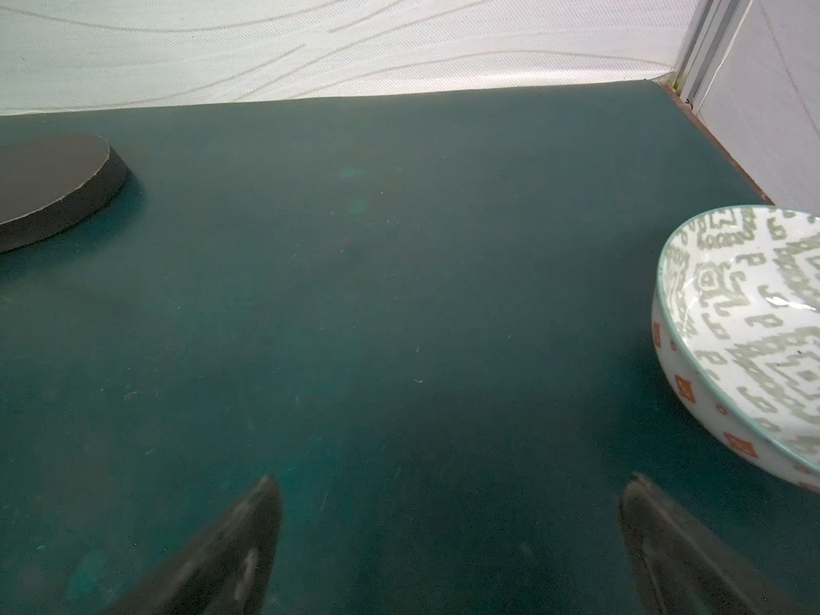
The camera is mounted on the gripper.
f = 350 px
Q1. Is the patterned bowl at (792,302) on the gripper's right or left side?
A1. right

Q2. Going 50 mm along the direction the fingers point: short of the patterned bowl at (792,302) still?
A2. Yes.

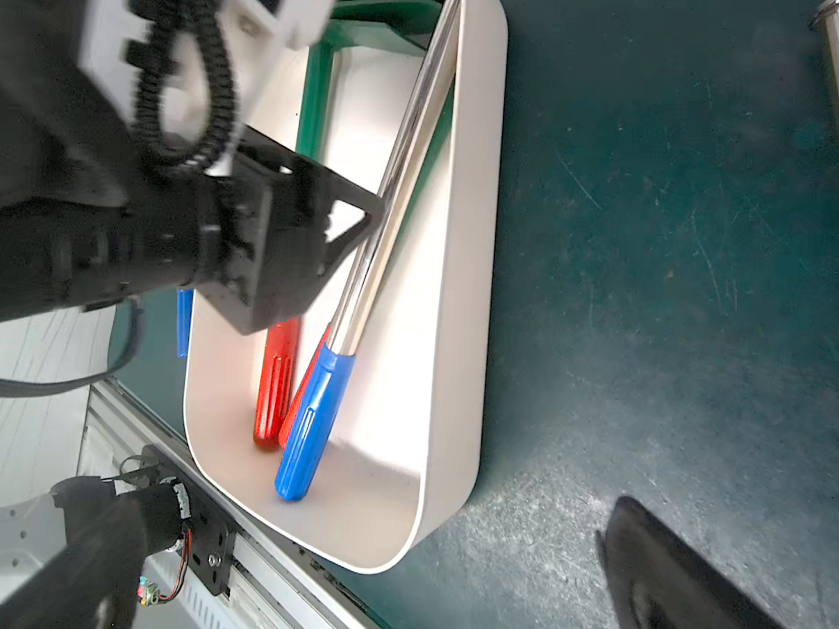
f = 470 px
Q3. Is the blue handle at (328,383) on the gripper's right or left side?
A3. left

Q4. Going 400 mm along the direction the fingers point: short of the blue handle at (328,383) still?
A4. No.

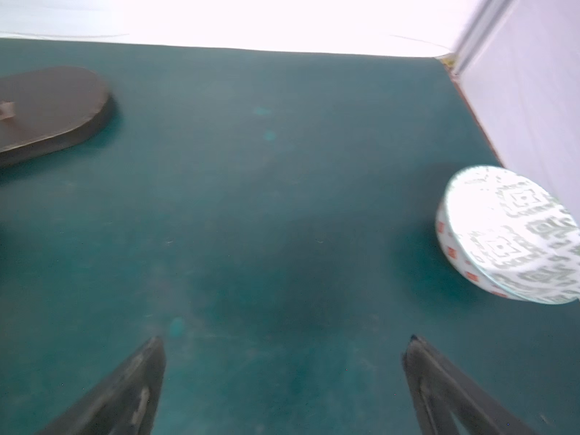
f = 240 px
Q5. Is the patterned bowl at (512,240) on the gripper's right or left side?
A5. right

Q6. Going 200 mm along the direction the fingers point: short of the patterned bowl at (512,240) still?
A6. No.

